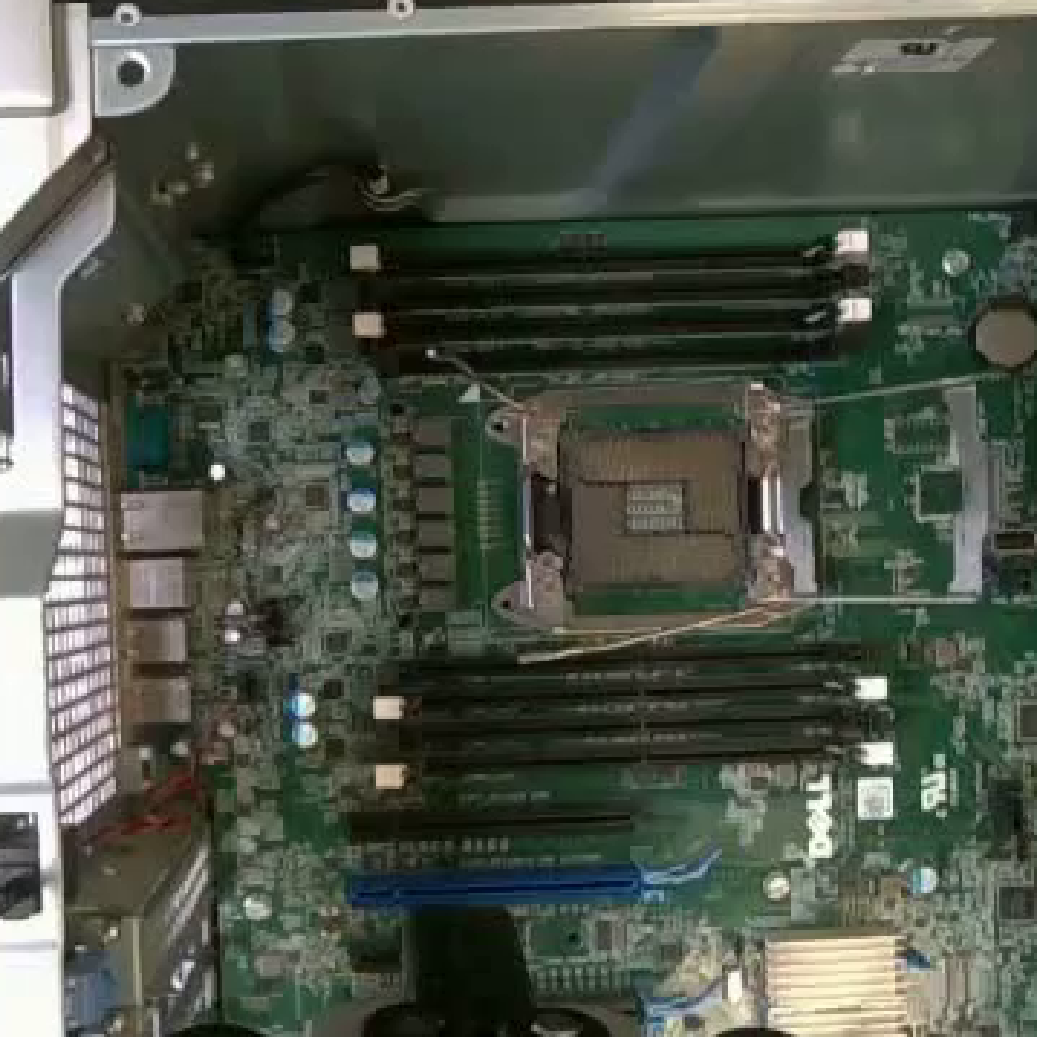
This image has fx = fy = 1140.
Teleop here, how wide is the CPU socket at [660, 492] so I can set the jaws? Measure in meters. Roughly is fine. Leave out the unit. 0.08
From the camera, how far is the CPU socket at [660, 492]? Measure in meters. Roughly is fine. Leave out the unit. 0.36
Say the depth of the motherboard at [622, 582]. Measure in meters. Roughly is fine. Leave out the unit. 0.36
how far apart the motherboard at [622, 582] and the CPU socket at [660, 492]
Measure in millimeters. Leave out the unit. 30
